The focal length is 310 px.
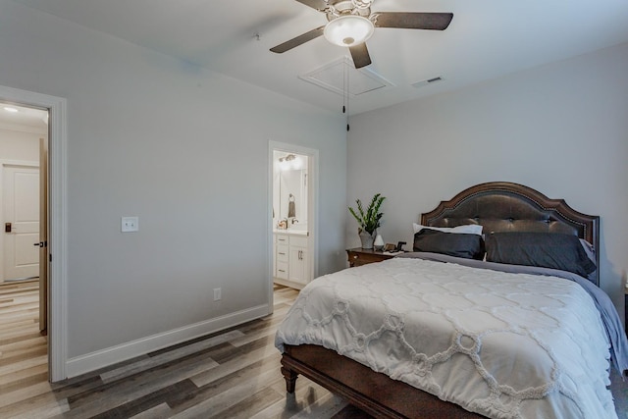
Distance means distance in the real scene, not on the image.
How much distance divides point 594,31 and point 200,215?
12.3ft

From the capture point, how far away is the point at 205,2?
83.7 inches

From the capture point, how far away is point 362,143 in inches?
181

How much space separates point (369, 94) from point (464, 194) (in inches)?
64.9

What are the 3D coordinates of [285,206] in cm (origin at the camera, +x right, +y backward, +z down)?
(-53, -573, -5)

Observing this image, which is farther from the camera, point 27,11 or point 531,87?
point 531,87

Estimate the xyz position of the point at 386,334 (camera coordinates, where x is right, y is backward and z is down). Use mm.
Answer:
(385, -1657, 665)

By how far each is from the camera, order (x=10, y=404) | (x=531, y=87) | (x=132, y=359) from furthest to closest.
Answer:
(x=531, y=87) → (x=132, y=359) → (x=10, y=404)

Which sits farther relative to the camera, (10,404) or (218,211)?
(218,211)

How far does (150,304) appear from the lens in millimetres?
2799

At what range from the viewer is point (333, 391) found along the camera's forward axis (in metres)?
1.88

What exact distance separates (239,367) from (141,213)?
5.13 ft

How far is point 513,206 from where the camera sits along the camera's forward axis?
317 cm

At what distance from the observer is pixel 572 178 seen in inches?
115

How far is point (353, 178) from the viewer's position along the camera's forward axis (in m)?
4.72

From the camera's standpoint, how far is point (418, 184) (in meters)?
4.00

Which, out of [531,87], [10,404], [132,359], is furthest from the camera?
[531,87]

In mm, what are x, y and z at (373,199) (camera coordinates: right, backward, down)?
(833, -4359, -138)

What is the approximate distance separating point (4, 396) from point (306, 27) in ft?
11.1

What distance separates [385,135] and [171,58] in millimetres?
2755

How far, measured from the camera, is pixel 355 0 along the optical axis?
1.79 metres

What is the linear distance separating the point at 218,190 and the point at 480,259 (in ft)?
9.10

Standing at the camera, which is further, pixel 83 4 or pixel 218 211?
pixel 218 211
